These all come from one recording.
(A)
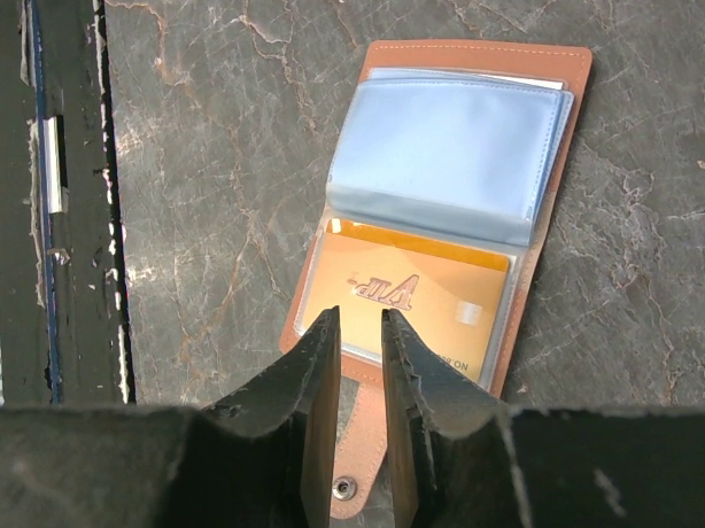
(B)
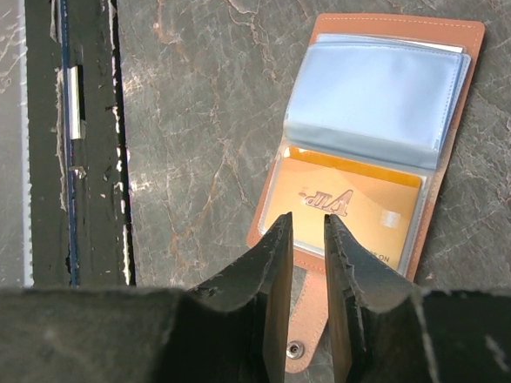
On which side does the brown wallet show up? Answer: Right.
